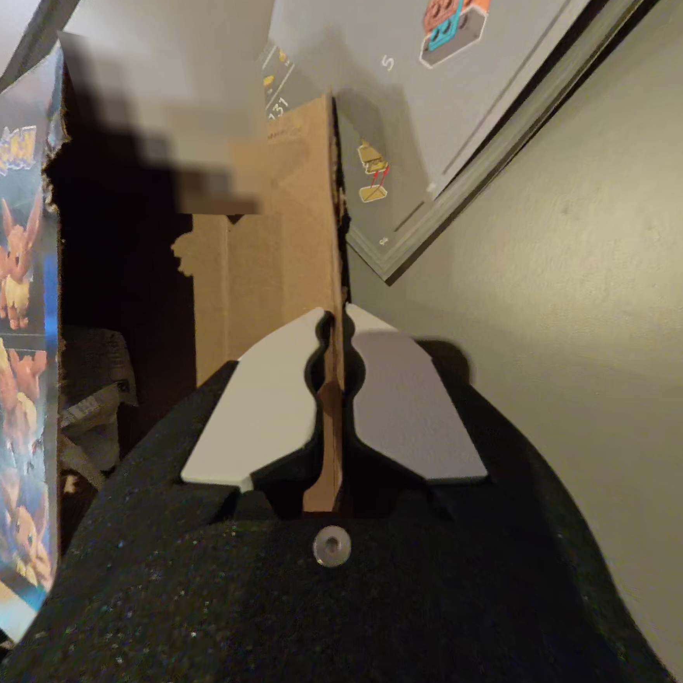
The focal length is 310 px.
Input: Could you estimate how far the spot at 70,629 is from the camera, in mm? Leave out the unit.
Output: 42
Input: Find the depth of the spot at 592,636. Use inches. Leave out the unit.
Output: 1.7
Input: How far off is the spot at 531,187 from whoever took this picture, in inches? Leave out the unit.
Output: 4.5
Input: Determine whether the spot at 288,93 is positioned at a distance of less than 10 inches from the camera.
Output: yes
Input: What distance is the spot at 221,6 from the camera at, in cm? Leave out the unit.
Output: 17.0
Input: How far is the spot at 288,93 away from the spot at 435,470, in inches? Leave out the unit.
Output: 7.1
